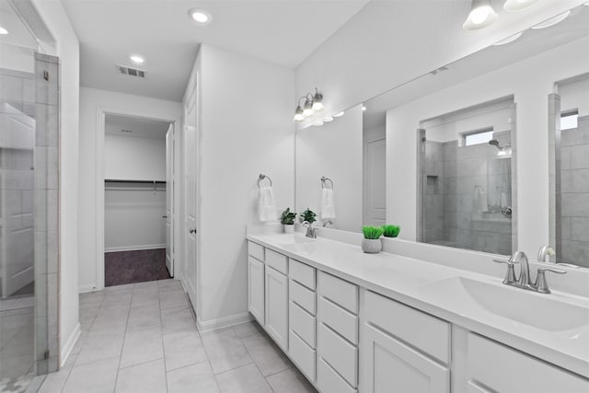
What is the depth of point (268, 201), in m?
2.660
